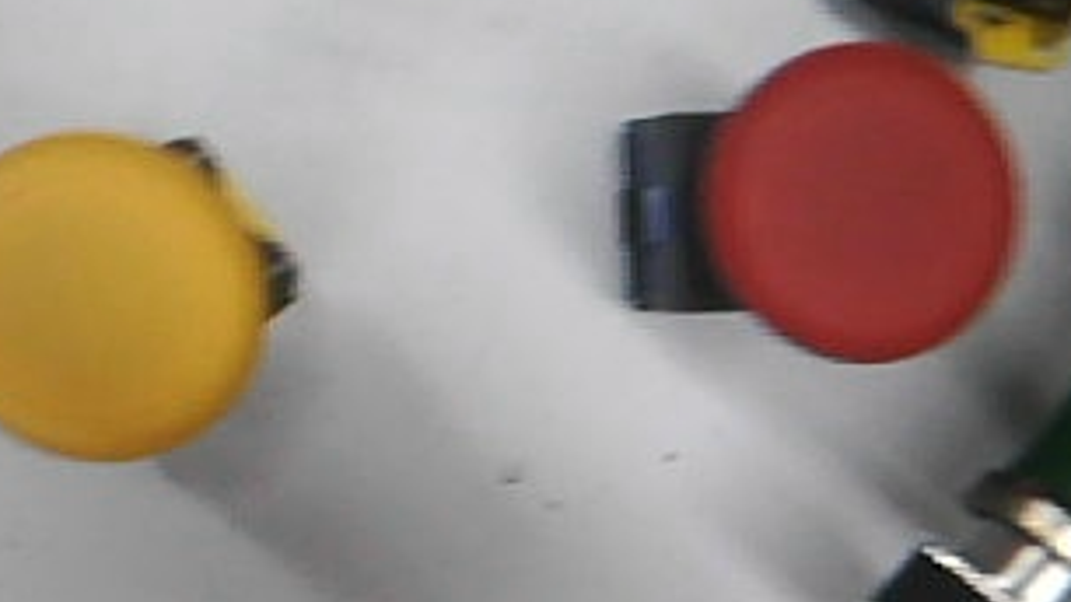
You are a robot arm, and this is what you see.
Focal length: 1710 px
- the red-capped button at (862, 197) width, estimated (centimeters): 3.8
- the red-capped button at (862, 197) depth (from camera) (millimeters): 205
